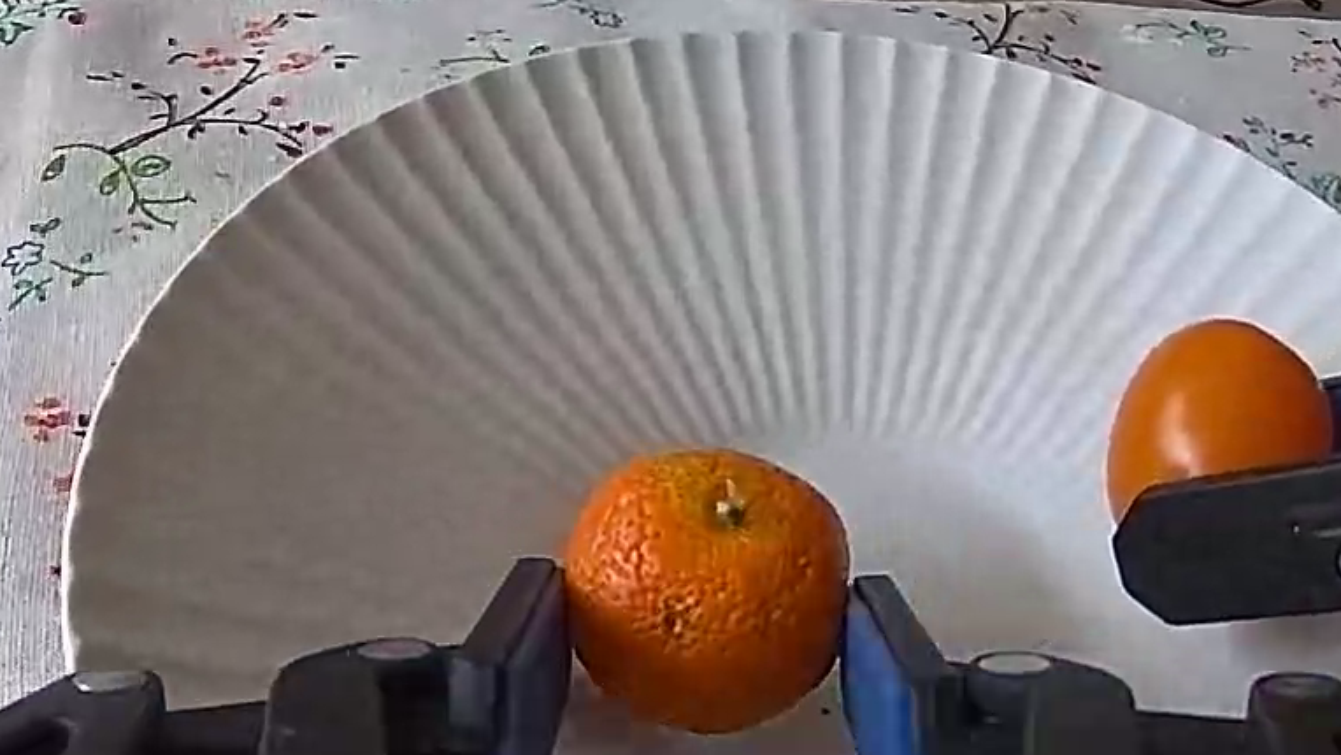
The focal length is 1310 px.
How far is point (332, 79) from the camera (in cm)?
28.7
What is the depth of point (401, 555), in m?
0.171
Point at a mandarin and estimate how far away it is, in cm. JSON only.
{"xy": [704, 592], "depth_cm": 14.6}
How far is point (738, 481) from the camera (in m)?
0.158
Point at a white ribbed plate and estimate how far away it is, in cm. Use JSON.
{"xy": [745, 188], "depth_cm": 23.1}
